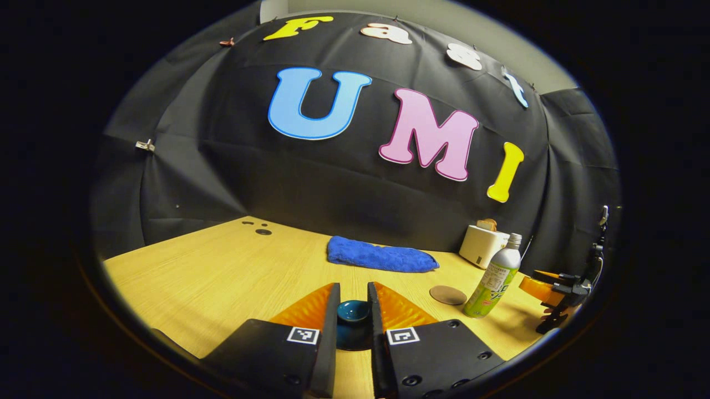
Prompt: From the camera's viewpoint, is pixel <437, 269> closer in than pixel <360, 203>?
Response: yep

Prompt: Report the depth value at pixel <259, 161>.
Response: around 52.8 centimeters

Prompt: Depth-wise, pixel <247, 317> or pixel <383, 87>: which comes first?
Response: pixel <247, 317>

